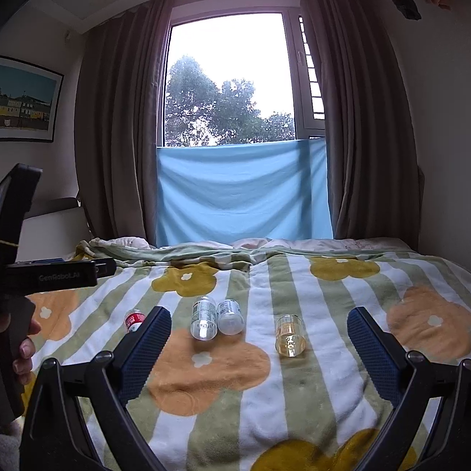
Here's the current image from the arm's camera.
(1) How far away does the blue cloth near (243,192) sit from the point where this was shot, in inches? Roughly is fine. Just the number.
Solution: 51
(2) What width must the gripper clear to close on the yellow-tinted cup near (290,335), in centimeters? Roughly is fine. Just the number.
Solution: 6
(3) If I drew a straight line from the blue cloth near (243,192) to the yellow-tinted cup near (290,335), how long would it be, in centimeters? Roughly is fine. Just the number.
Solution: 102
